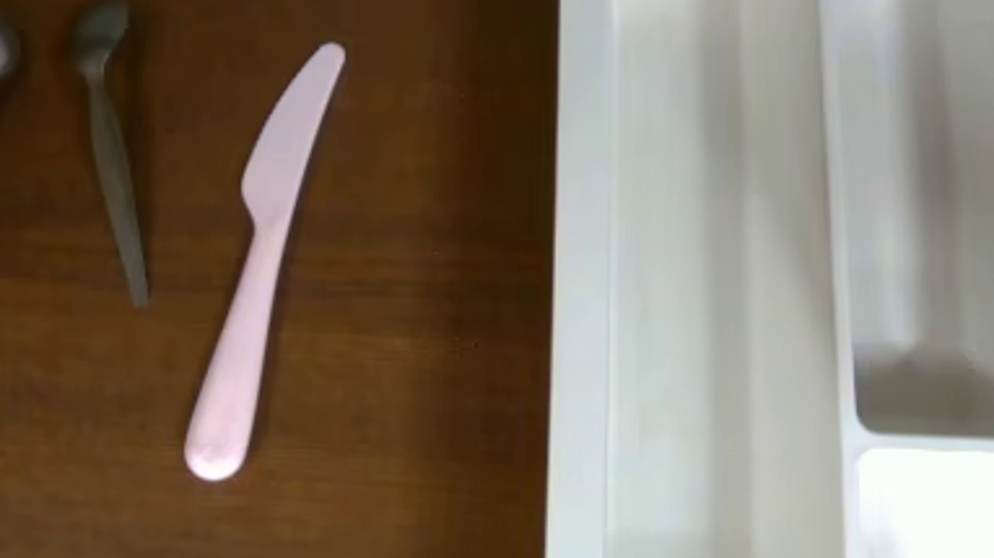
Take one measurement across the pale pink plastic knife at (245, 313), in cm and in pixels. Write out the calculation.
Real size: about 16.6 cm
Endpoints: (205, 475), (309, 57)
Apparent size = sqrt((309 - 205)^2 + (475 - 57)^2) = 431 px
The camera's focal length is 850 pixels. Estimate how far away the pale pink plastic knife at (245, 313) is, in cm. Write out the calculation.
Depth = focal length * real size / apparent size = 850 * 16.6 / 431 = 32.7 cm
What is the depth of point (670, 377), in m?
0.31
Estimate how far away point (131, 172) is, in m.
0.32
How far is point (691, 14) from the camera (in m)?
0.34
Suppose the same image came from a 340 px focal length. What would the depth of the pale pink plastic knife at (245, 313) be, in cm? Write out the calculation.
Depth = focal length * real size / apparent size = 340 * 16.6 / 431 = 13.1 cm
